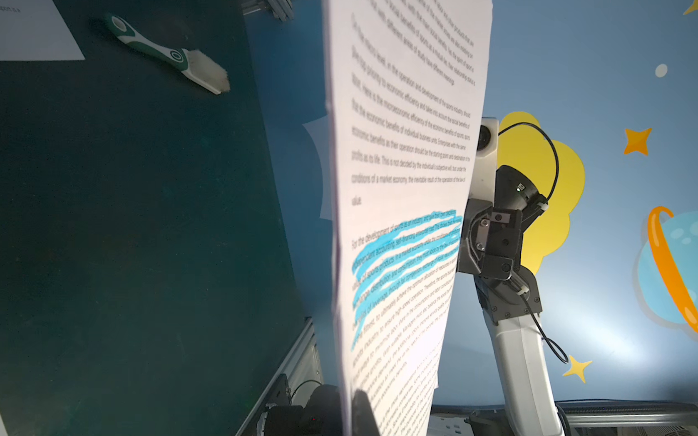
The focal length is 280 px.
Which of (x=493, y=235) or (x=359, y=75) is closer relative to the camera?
(x=359, y=75)

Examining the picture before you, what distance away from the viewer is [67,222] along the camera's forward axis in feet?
0.760

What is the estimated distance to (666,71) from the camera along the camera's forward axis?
553 millimetres

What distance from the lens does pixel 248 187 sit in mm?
519

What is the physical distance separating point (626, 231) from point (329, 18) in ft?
2.634

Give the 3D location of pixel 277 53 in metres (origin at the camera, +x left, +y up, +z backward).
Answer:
(0.156, 0.334, -0.641)

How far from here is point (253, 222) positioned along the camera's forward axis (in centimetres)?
52.1

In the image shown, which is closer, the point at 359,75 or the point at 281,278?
the point at 359,75

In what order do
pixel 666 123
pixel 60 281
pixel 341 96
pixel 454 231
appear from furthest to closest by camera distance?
pixel 666 123 → pixel 60 281 → pixel 454 231 → pixel 341 96

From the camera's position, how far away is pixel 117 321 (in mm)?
255

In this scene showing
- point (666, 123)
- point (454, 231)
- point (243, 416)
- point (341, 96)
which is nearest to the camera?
point (341, 96)

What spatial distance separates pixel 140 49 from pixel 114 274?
23.6cm

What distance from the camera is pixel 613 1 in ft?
1.809

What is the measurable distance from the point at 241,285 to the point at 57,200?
26.1 centimetres

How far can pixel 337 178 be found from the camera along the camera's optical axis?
7.6 centimetres

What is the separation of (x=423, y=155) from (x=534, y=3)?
663mm

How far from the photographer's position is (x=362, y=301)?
0.092 m

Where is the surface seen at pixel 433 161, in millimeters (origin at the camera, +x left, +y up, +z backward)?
(-38, 23, -128)

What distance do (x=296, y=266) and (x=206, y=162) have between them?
349mm

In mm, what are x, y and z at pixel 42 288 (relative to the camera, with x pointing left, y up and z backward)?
(231, -50, -207)

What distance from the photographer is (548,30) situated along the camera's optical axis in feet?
1.875

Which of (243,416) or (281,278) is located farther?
(281,278)

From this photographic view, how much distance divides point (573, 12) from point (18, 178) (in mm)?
829
